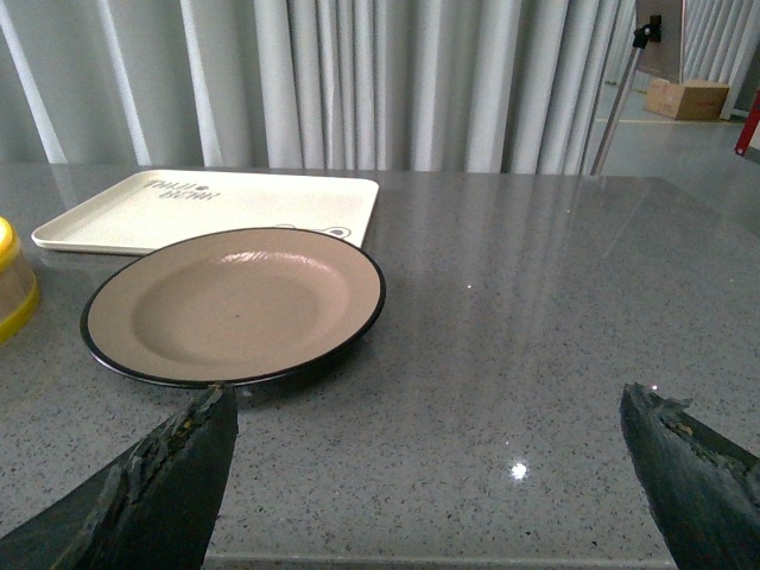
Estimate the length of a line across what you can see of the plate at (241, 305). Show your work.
Actual size ≈ 21.5 cm
Edges: (81, 327), (384, 289)
Size in the image = √((384 − 81)² + (327 − 289)²) = 305 px
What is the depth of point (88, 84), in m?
0.78
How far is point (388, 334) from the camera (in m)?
0.40
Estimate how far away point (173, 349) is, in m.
0.34
